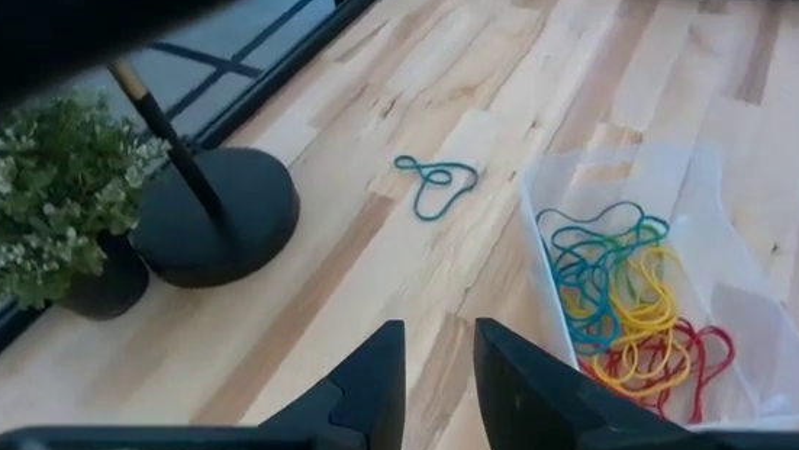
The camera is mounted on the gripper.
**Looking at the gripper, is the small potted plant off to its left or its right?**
left

